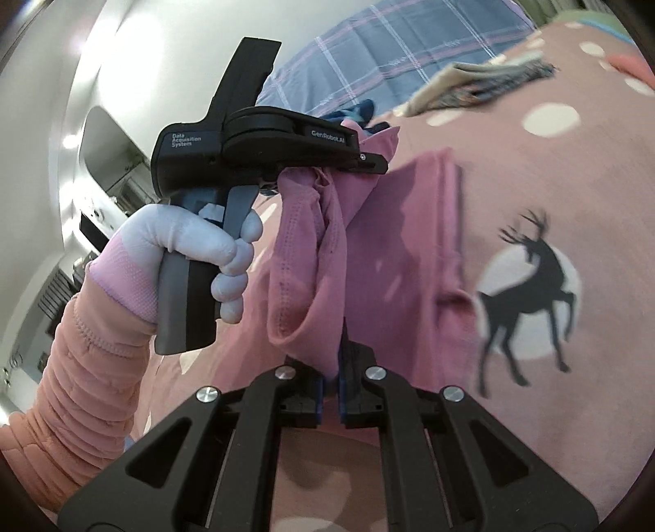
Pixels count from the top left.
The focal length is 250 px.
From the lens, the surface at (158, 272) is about 129 millimeters away.
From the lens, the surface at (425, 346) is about 128 millimeters away.
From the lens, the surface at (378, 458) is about 94 millimeters away.
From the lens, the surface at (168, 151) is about 96 millimeters away.
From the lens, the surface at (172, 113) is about 1303 millimeters away.
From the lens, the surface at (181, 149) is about 100 millimeters away.
